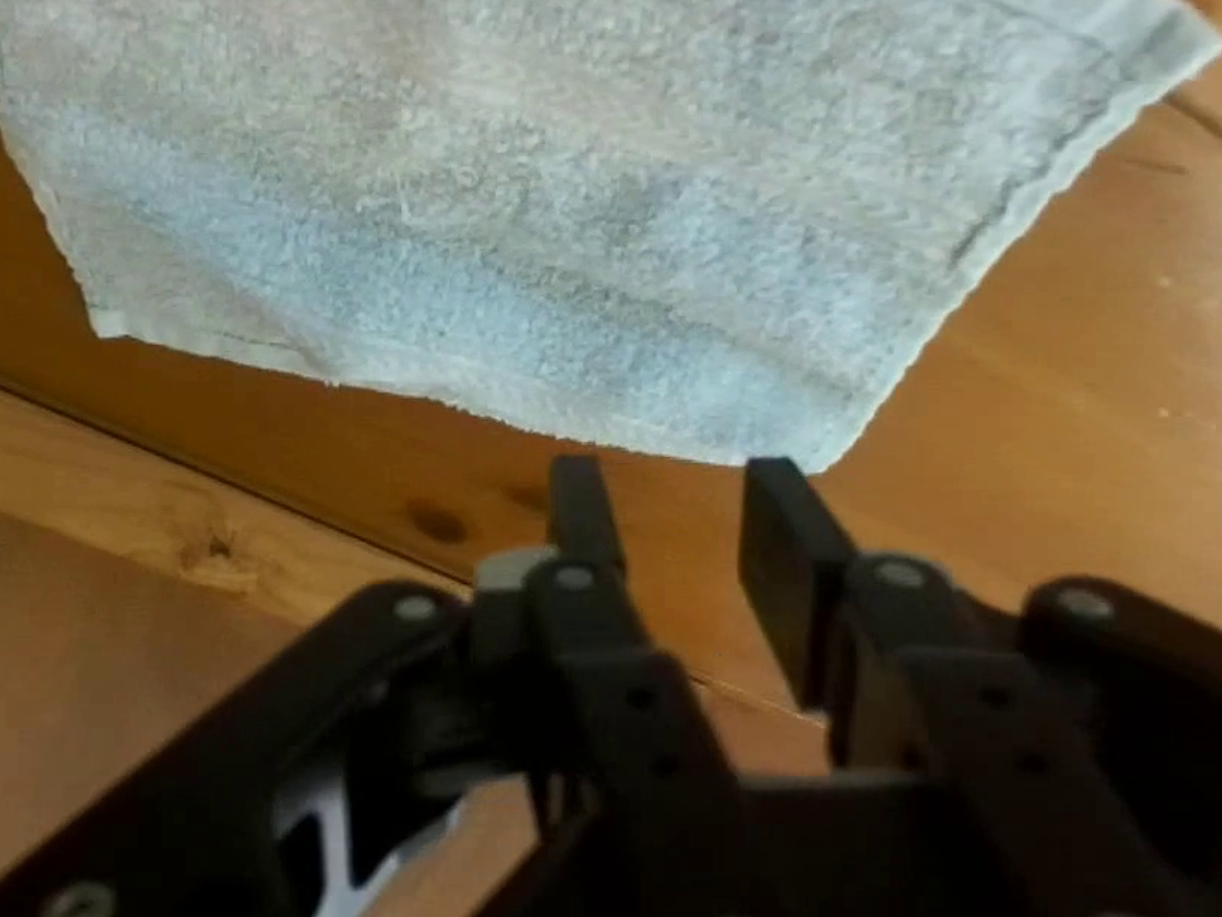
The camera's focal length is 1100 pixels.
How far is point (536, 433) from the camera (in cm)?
36.0
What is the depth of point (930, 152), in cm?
22.8
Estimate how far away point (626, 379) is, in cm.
30.9
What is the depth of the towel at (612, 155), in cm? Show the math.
Real span ≈ 25.3 cm
Edge pixels: (12, 155), (1092, 155)
Apparent span = 1092 − 12 = 1080 px
Distance = focal length × real span / apparent span = 1100 × 25.3 / 1080 = 25.8 cm
